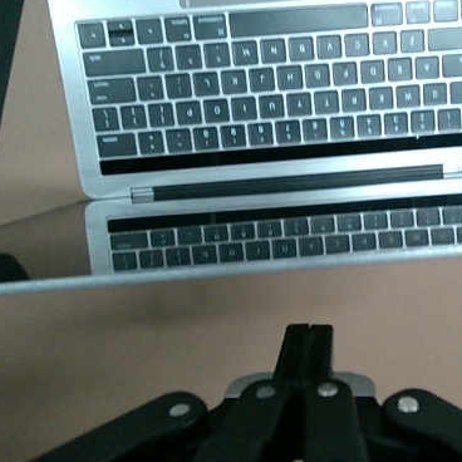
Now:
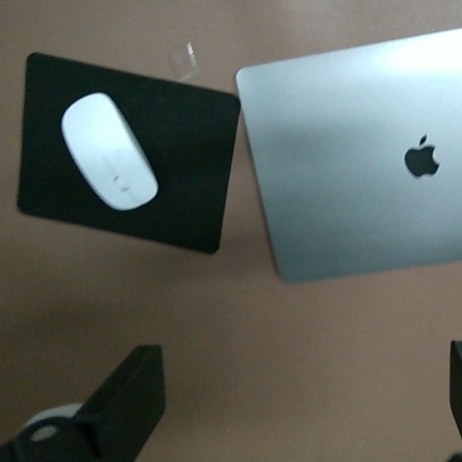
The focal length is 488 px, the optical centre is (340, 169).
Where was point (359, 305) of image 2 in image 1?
hidden
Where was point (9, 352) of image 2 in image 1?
out of view
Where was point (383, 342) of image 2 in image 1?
[227, 294]
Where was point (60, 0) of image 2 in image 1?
out of view
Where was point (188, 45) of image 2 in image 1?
out of view
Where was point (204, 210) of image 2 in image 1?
out of view
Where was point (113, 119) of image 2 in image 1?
out of view
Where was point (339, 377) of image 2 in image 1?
[165, 342]
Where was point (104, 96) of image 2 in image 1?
out of view
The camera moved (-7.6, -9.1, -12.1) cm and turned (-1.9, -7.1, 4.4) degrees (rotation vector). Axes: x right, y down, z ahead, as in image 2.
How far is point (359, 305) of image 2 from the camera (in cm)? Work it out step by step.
Match in image 1: hidden, so can't triangulate
Depth by eye ≈ 48.8 cm
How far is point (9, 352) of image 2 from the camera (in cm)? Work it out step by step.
Match in image 1: out of view, so can't triangulate
Depth by eye ≈ 52.5 cm
